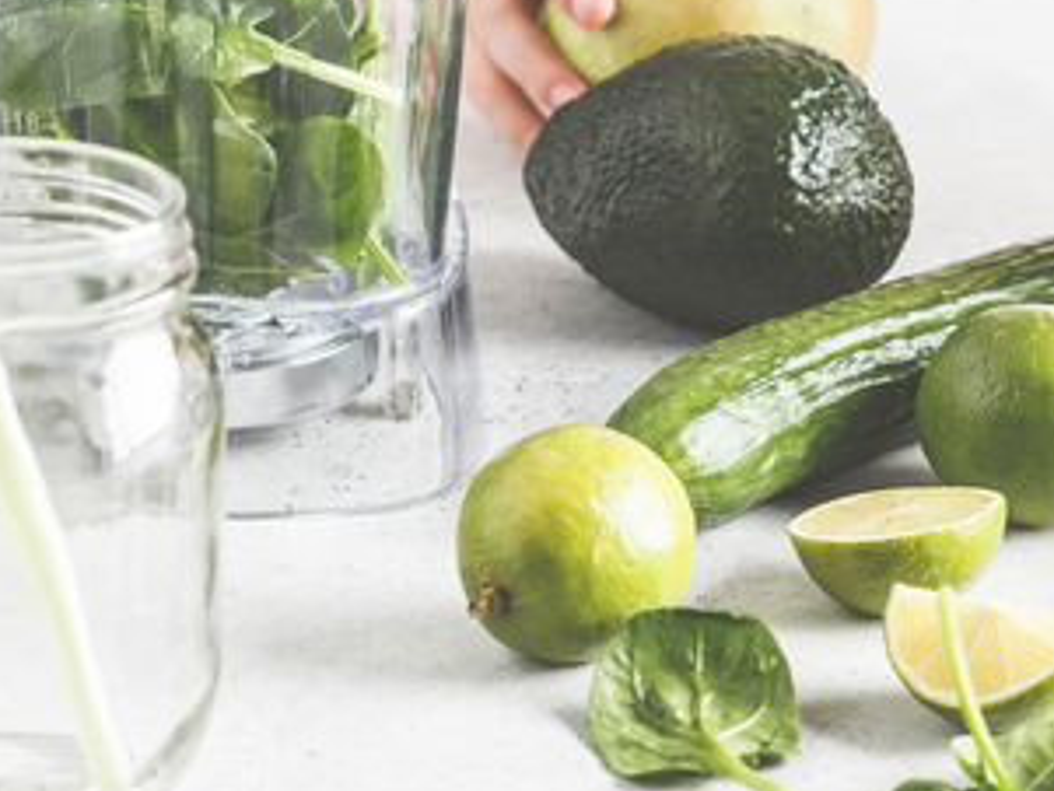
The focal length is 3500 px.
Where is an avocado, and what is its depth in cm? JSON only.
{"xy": [723, 180], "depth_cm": 81.1}
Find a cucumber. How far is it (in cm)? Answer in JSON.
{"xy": [891, 337], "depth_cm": 78.5}
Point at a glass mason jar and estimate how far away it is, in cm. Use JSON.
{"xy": [12, 498], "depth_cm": 61.0}
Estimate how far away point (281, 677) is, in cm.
69.2
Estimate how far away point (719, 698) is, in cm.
67.0
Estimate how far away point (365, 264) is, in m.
0.756
